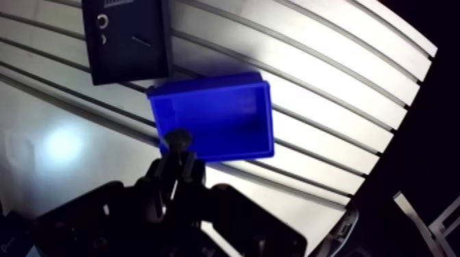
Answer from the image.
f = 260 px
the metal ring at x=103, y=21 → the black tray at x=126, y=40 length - 5cm
